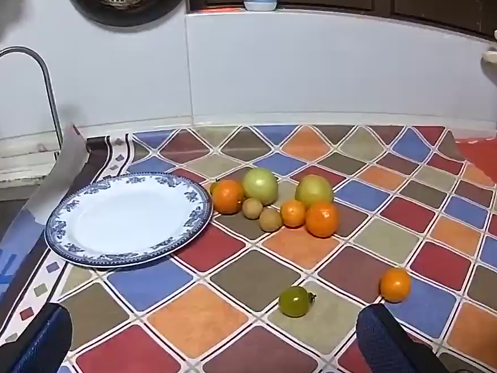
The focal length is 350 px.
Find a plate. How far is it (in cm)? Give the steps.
Pixel: (128, 220)
Edges: (45, 237), (211, 204)
Size in pixels = sqrt((211 - 45)**2 + (237 - 204)**2) = 169 px
Physical size ~ 21.9 cm
Depth = focal length * physical size / size in pixels = 350 * 21.9 / 169 = 45.4 cm
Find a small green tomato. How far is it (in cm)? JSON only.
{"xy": [295, 301], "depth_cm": 29.1}
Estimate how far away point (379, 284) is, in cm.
32.3
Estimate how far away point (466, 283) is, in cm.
30.5
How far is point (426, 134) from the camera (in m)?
0.60
